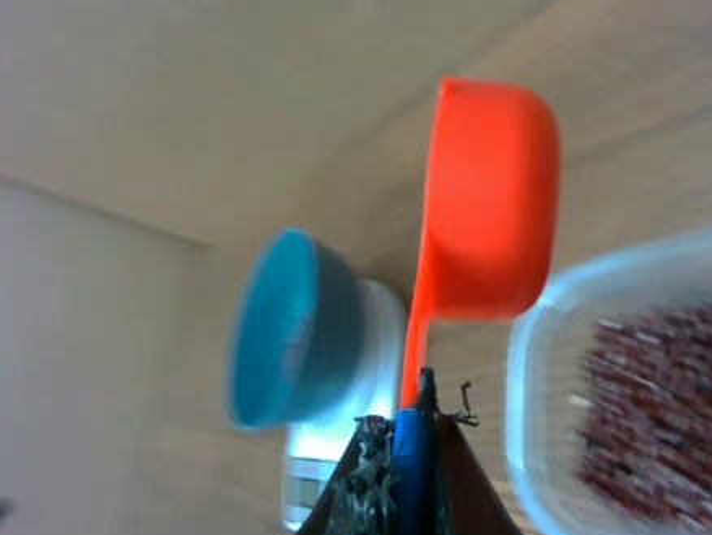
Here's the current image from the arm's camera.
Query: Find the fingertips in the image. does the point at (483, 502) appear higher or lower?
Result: lower
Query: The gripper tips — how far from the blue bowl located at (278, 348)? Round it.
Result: 44 cm
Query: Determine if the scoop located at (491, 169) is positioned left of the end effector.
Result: no
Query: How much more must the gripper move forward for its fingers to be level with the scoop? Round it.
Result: 4 cm
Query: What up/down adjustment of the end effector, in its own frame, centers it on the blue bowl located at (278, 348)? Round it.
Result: down: 23 cm
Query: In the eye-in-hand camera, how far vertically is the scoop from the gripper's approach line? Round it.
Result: up: 4 cm
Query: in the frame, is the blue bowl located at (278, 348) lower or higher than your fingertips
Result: higher
